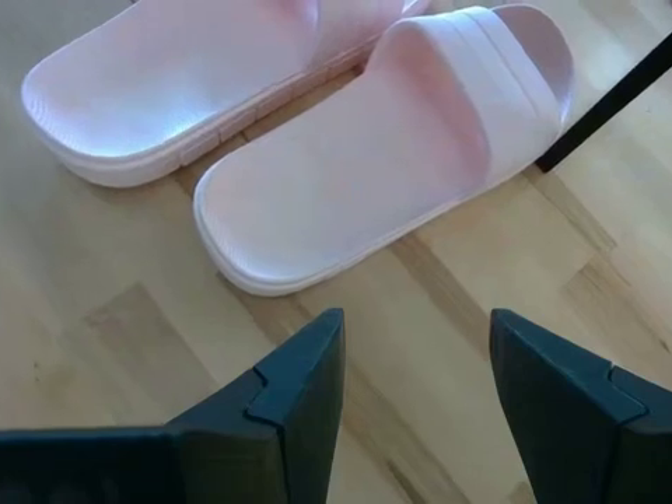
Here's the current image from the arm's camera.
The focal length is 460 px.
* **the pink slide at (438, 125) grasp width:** 8.8 cm
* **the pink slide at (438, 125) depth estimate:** 25.1 cm
